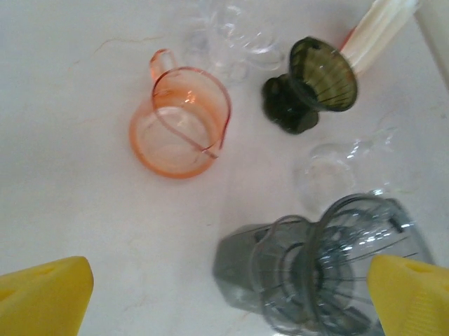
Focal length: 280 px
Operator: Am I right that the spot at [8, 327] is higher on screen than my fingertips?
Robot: No.
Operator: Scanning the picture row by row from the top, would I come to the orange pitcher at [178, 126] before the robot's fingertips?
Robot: Yes.
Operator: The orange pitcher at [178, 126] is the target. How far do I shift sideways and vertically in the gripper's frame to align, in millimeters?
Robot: To line the gripper up with the orange pitcher at [178, 126] in its own frame, it should move 60 mm left and 28 mm down.
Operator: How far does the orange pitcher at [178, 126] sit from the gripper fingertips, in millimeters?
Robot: The distance separating the orange pitcher at [178, 126] from the fingertips is 263 mm.
